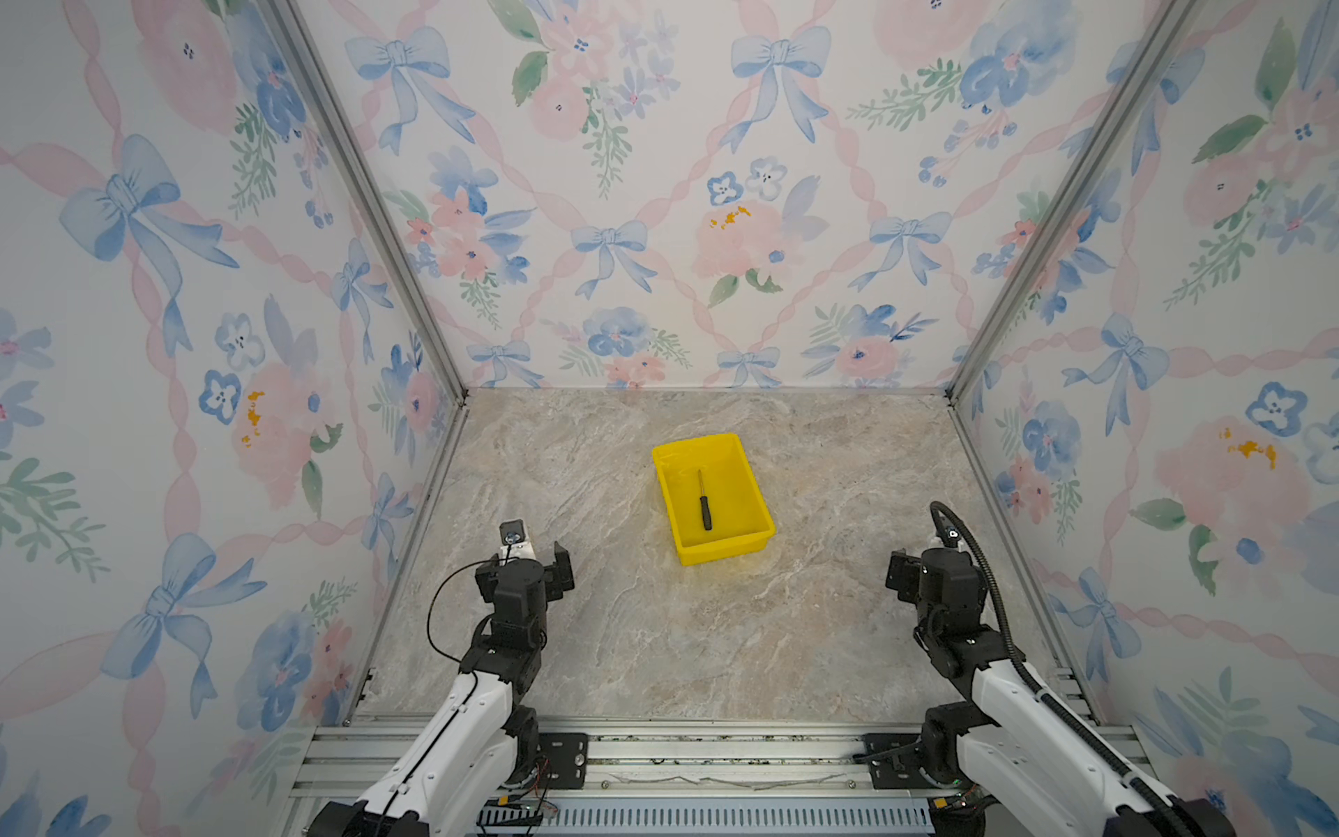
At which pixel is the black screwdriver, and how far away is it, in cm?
(704, 499), 102.9 cm
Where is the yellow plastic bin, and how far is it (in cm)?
(743, 522), 98.8 cm
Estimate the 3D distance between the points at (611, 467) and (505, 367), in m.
0.370
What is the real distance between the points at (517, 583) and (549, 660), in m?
0.267
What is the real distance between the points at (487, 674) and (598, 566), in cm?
35.9
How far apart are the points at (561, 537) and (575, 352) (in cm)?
42.8
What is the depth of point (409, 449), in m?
1.065
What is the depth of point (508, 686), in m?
0.595
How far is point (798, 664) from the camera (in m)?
0.847
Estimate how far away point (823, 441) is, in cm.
113.3
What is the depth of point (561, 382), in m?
1.238
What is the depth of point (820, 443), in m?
1.132
